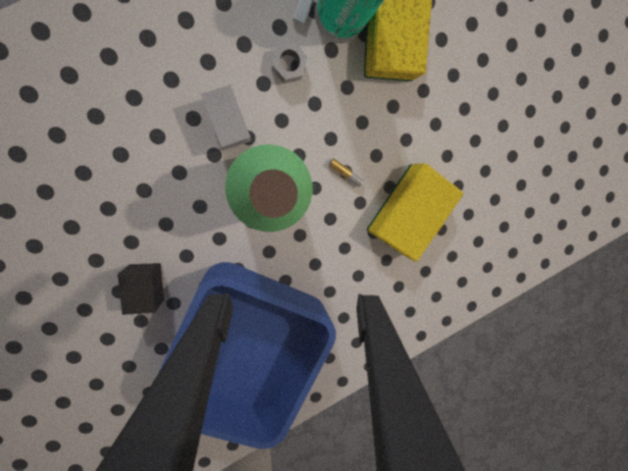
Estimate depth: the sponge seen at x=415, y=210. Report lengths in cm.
35.7cm
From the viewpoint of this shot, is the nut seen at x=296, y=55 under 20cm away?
no
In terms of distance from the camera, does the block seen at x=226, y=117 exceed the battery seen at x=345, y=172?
no
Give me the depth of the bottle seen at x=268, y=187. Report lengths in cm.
19.7cm
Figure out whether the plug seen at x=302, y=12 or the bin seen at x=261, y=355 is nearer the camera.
the plug
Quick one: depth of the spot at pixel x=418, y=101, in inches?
14.5in
